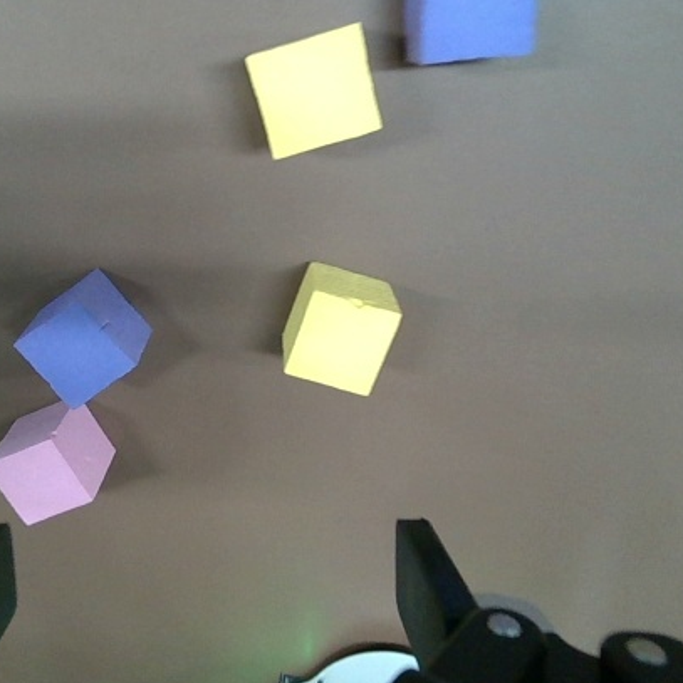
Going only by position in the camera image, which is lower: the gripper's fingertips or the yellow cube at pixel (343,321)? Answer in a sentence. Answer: The gripper's fingertips are lower in the camera image.
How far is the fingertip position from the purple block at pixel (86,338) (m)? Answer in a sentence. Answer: Distance from the claw tips to the purple block at pixel (86,338) is estimated at 0.275 m.
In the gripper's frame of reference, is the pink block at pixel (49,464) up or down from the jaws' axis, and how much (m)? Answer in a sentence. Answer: The TCP, moving up or down in the tool frame to center on the pink block at pixel (49,464), needs to go 0.094 m down.
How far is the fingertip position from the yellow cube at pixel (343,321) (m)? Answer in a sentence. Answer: Distance from the claw tips to the yellow cube at pixel (343,321) is estimated at 0.261 m.
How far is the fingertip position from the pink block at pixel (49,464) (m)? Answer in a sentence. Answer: Distance from the claw tips to the pink block at pixel (49,464) is estimated at 0.330 m.
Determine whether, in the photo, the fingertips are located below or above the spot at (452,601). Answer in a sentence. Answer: In the photo, the fingertips are above the spot at (452,601).
